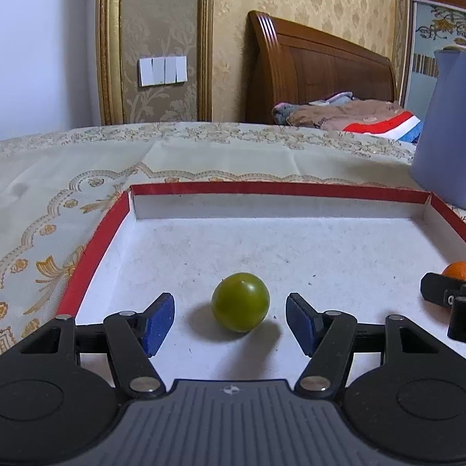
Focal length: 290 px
- If this image were projected onto a see-through screen, is the orange at <465, 271> on the right or left for viewers on the projector's side?
- right
- To line the green fruit at <240, 299> up vertically with the orange at <465, 271> in the picture, must the green fruit at <240, 299> slide to the left?
- no
